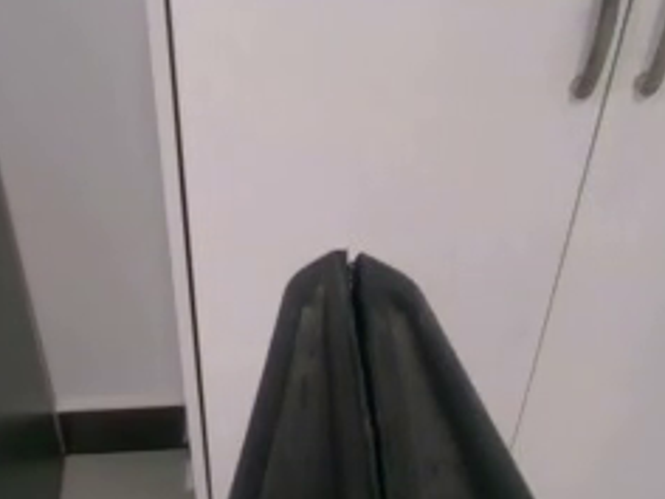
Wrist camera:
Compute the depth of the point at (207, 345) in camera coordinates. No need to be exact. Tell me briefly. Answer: The point at (207, 345) lies at roughly 0.60 meters from the camera.
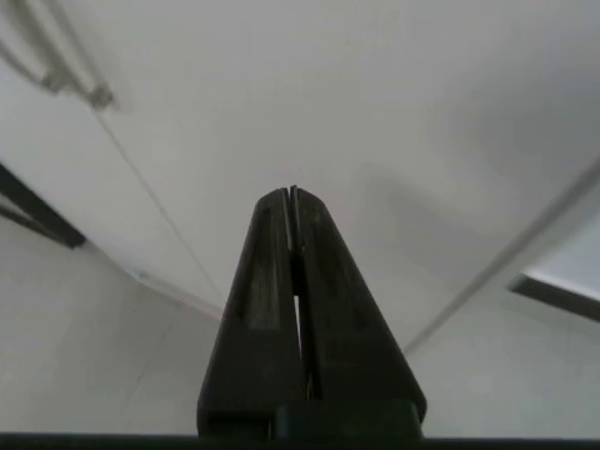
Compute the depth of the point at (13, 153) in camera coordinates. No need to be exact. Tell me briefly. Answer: The point at (13, 153) lies at roughly 0.52 meters from the camera.
